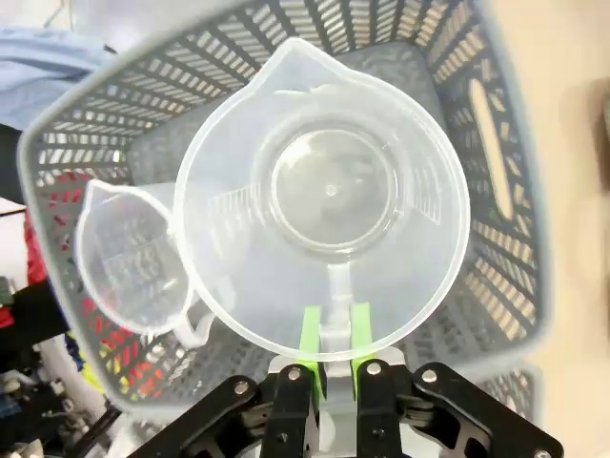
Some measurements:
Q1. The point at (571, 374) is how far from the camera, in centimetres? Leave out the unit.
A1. 27.9

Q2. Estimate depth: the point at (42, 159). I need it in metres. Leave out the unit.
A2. 0.203

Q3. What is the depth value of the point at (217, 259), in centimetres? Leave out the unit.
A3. 13.7

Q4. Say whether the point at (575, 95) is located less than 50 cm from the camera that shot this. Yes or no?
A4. Yes.

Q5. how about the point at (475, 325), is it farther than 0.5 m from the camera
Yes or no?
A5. No.

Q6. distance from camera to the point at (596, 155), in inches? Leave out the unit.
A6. 9.1

